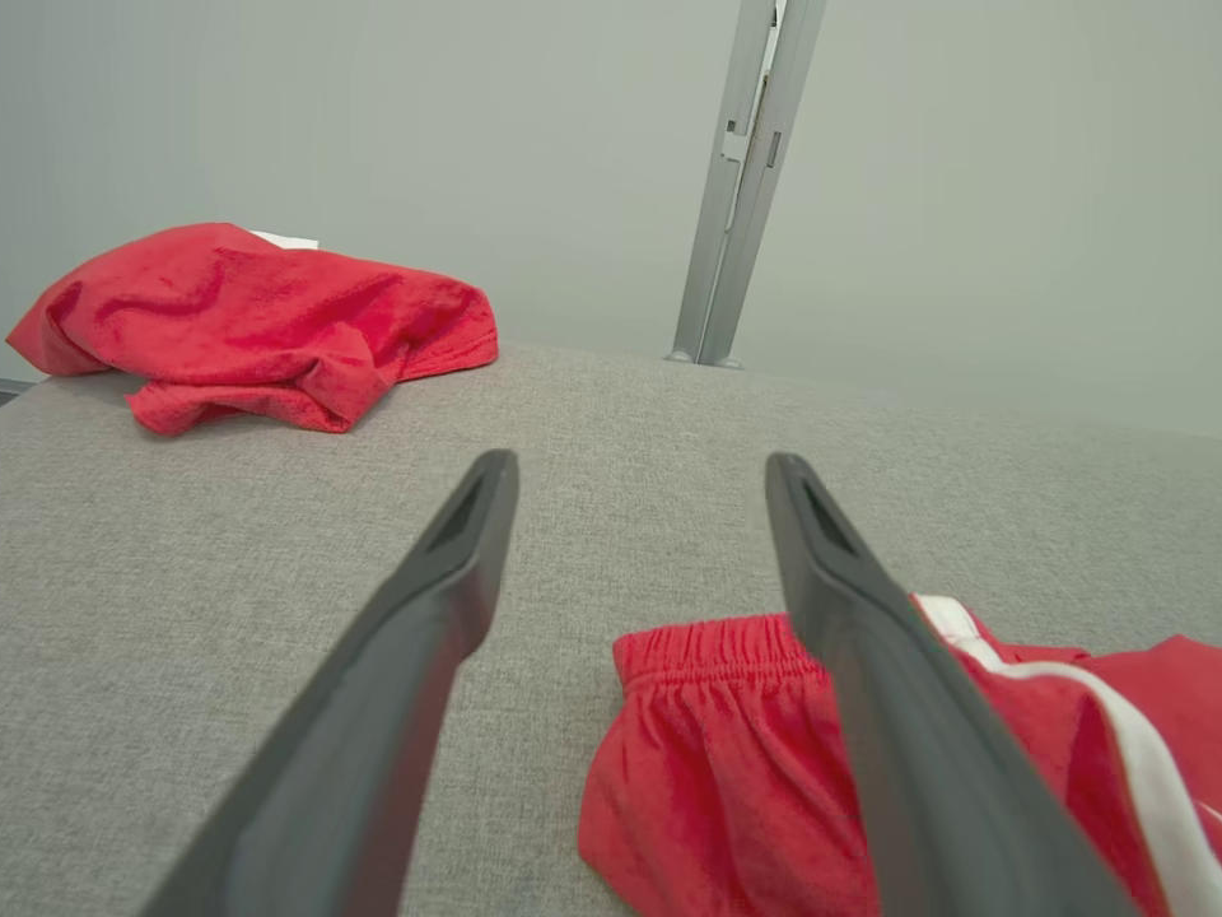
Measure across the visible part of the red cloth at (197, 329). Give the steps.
Real size ≈ 27.5 cm
Edges: (11, 332), (494, 325)
Size in pixels = √((494 - 11)² + (332 - 325)²) = 483 px
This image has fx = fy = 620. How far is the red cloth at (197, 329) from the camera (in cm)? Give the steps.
Depth = focal length · real size / size in pixels = 620 · 27.5 / 483 = 35.3 cm
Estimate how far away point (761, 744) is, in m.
0.15
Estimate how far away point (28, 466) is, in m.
0.27
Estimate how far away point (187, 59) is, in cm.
60.6
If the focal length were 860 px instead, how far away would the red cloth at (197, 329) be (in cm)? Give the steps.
Depth = focal length · real size / size in pixels = 860 · 27.5 / 483 = 49.0 cm
